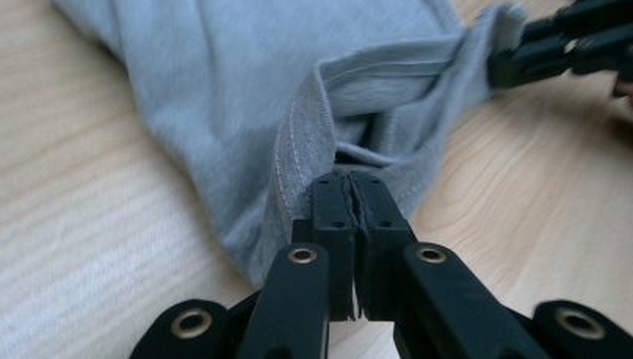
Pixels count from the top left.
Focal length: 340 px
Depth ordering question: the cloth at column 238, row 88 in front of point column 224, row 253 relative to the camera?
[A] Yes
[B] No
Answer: B
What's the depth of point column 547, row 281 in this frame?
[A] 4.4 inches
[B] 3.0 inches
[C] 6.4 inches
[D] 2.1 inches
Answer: C
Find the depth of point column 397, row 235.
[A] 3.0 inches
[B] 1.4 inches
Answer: A
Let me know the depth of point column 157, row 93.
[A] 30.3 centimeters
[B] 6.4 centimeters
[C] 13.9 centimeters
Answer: C
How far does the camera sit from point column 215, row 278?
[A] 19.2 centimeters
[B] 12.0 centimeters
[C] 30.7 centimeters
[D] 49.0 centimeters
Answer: B
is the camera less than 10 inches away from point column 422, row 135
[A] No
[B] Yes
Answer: B
